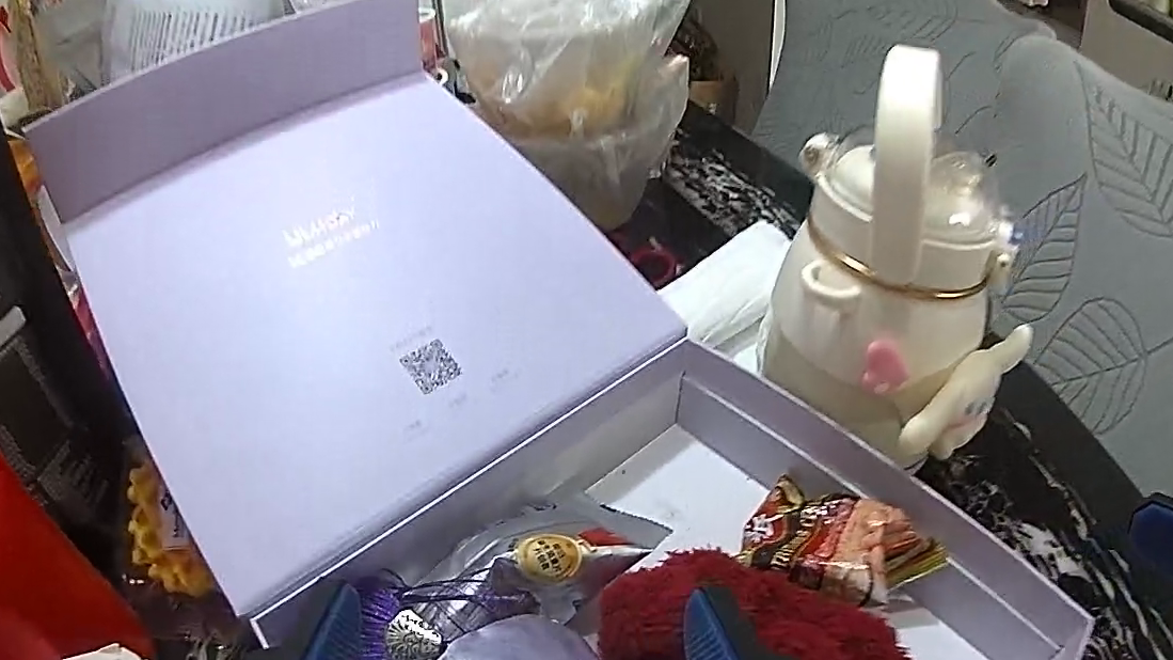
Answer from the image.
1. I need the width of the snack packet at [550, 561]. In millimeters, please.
about 43 millimetres
